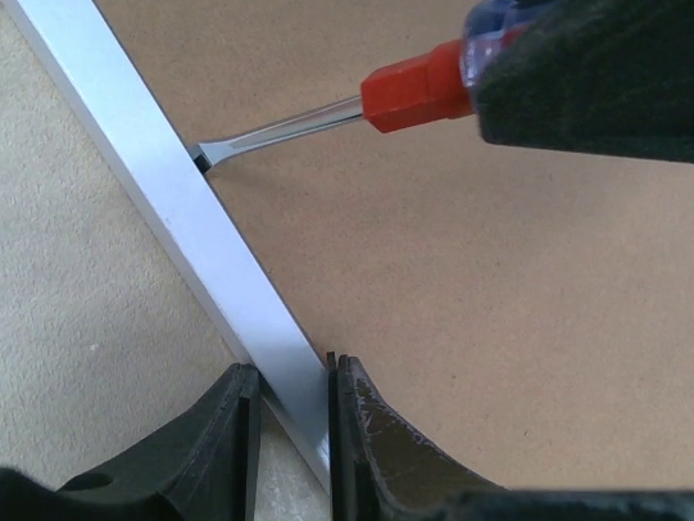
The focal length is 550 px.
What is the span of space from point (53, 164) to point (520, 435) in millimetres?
162

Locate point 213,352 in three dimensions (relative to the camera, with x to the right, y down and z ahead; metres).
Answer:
(-0.036, 0.025, 0.147)

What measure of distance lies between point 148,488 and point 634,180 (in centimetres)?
22.6

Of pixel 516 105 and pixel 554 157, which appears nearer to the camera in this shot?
pixel 516 105

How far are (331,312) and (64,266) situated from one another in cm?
7.0

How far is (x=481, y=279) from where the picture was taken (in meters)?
0.185

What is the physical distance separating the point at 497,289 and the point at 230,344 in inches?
3.63

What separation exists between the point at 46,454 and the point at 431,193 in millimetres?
131

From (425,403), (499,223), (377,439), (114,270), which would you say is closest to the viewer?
(377,439)

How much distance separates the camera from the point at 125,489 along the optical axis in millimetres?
65

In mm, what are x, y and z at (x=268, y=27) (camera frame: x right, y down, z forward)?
(-23, -67, 159)

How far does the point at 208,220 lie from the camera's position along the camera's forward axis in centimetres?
14.0

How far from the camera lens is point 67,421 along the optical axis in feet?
0.421

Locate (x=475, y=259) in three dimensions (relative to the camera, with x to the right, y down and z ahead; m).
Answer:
(0.042, 0.000, 0.185)

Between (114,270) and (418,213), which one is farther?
(418,213)

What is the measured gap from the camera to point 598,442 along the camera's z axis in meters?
0.203

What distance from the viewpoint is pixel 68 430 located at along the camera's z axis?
0.128 m

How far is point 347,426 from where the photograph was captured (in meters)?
0.101

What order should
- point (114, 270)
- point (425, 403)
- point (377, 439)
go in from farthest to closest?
point (425, 403) → point (114, 270) → point (377, 439)

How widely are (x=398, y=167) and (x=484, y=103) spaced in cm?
10.2

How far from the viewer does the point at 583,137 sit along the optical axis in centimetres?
7.2

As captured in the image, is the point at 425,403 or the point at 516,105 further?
the point at 425,403

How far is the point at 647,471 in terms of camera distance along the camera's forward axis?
0.702 feet
